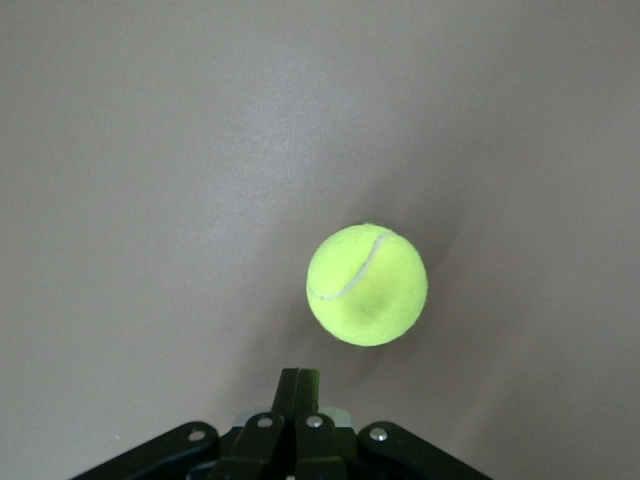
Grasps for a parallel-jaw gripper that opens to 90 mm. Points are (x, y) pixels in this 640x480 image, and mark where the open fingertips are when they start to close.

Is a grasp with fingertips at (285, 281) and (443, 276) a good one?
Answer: Yes

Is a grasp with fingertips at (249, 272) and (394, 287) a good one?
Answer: No

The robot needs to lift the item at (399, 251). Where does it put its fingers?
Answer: [[302, 324], [427, 236]]

